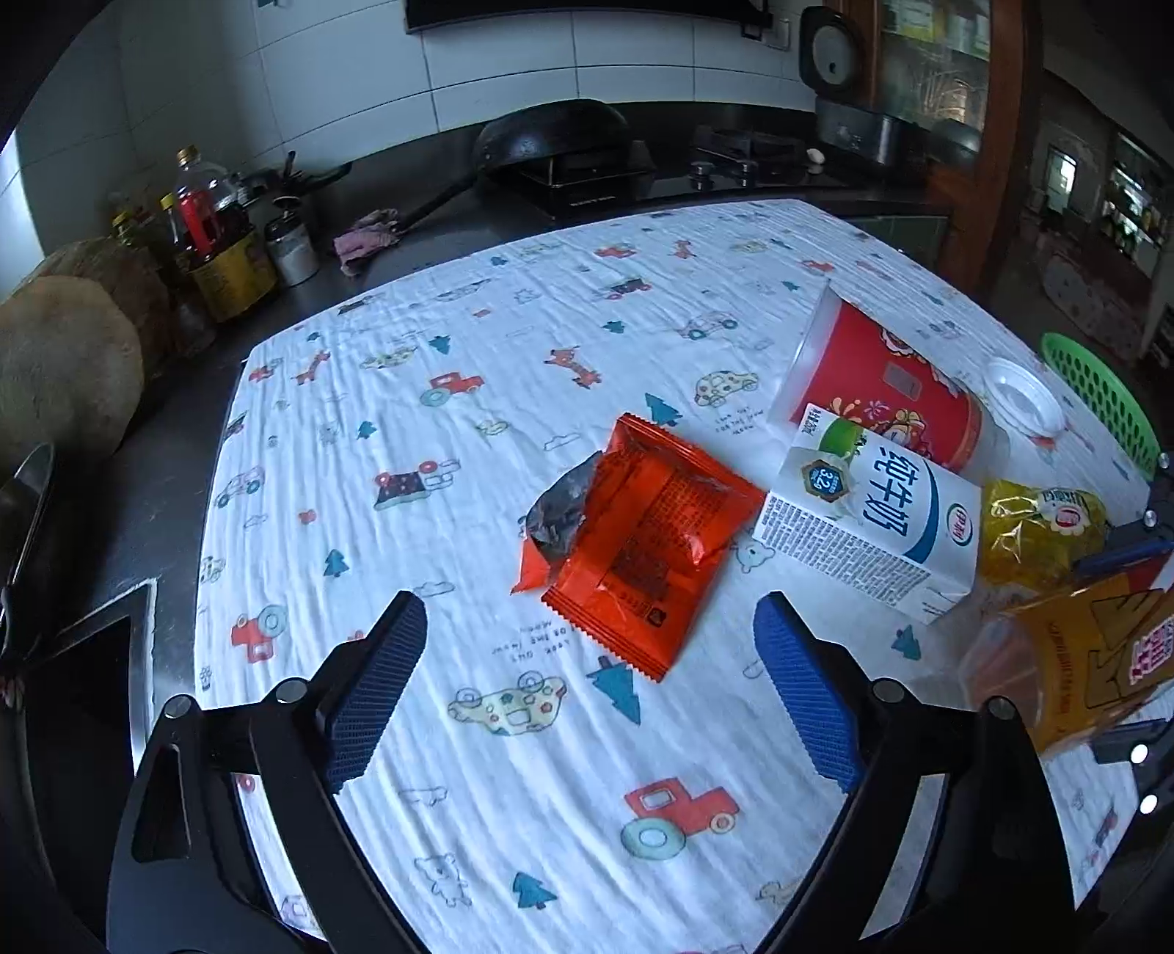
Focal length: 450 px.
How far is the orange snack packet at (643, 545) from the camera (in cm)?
20.3
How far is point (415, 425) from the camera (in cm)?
28.5
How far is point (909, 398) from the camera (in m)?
0.185
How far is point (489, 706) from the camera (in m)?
0.172
